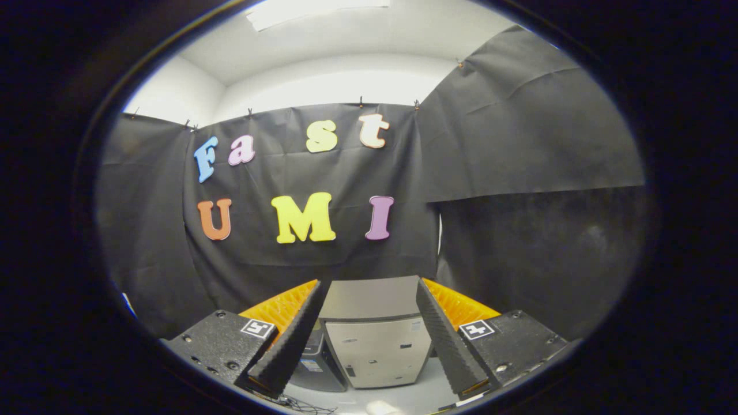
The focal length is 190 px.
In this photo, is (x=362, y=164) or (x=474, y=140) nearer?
(x=474, y=140)

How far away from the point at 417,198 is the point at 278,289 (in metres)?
0.76

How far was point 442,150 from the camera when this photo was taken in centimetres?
59.4

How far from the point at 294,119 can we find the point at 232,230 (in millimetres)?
644

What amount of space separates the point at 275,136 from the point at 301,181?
289 millimetres

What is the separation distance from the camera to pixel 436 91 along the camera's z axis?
52.3 cm

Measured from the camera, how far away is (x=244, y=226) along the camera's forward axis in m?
0.66

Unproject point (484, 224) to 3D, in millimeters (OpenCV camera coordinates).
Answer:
(358, 53, 530)

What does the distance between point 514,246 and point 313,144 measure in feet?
2.77

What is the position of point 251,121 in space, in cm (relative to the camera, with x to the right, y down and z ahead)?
(-60.6, -50.0, 65.5)

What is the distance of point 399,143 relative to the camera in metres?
0.74

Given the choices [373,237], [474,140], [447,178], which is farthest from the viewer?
[373,237]

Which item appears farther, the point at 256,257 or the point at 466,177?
the point at 256,257

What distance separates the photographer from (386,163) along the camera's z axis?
737 millimetres

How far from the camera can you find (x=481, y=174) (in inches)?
17.68

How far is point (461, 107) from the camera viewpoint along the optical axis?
455 millimetres

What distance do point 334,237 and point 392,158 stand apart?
0.43 meters

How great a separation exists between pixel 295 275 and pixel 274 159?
57.0cm

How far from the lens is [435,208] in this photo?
2.436 ft

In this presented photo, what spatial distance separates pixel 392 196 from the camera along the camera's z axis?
746 mm

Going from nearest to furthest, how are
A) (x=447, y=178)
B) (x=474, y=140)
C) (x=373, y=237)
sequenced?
(x=474, y=140) < (x=447, y=178) < (x=373, y=237)

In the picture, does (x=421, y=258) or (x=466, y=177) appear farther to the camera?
(x=421, y=258)

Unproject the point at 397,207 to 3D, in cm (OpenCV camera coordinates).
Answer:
(9.4, -1.5, 75.1)
